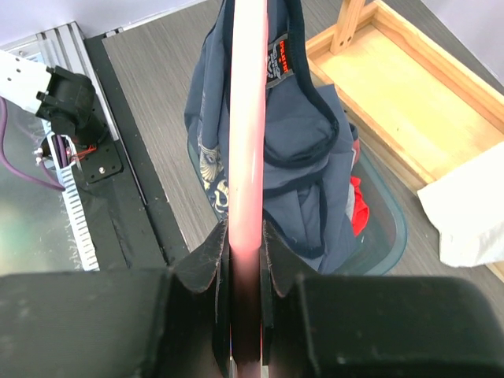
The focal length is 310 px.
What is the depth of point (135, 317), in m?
0.031
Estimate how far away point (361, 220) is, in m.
0.498
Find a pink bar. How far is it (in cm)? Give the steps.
Location: (247, 112)
Edges: (229, 188), (262, 189)
Size in the image = sqrt((262 - 229)**2 + (189 - 188)**2) = 33 px
True size ~ 1.1 cm
Depth = focal length * true size / size in the image = 310 * 1.1 / 33 = 10.3 cm
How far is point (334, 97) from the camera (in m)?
0.464
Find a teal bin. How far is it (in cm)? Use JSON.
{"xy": [383, 238], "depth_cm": 46.6}
